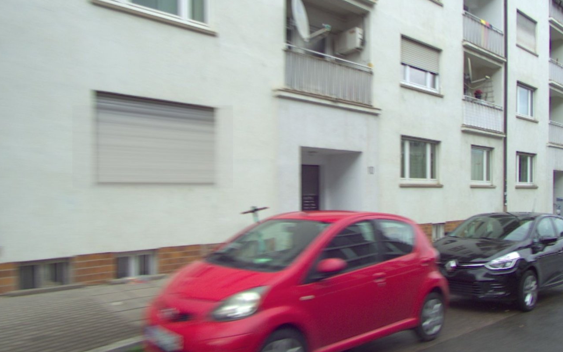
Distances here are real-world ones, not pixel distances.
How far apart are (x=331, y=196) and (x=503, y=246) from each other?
5869mm

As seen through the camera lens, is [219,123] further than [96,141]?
Yes

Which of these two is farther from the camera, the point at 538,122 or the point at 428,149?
the point at 538,122

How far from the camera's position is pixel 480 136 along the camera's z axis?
15.3m

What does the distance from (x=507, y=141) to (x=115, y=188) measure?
48.7 feet

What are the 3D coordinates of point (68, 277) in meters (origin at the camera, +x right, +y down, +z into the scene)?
(-3.32, 1.53, 6.73)

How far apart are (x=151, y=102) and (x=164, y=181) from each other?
53.0 inches

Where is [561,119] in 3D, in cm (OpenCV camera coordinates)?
(1417, -274, 2206)

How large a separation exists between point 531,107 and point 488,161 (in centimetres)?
465

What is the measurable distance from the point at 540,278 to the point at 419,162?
7128 mm

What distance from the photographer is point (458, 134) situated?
14.3 metres

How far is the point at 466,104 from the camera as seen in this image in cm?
1466

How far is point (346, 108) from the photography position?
10.8 metres

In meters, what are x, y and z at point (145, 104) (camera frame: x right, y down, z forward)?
(-2.36, -1.18, 7.62)

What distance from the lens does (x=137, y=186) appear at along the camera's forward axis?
7365 mm

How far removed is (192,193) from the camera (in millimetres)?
8030

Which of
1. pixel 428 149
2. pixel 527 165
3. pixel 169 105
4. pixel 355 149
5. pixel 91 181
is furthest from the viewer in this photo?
pixel 527 165

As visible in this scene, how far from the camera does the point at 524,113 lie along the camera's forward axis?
708 inches

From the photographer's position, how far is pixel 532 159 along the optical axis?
18559mm

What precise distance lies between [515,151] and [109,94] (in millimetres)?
15616

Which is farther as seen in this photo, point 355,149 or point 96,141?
point 355,149

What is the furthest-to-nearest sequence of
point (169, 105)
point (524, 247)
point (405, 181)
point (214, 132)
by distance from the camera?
point (405, 181) → point (214, 132) → point (169, 105) → point (524, 247)

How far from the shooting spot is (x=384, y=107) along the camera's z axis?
11857mm
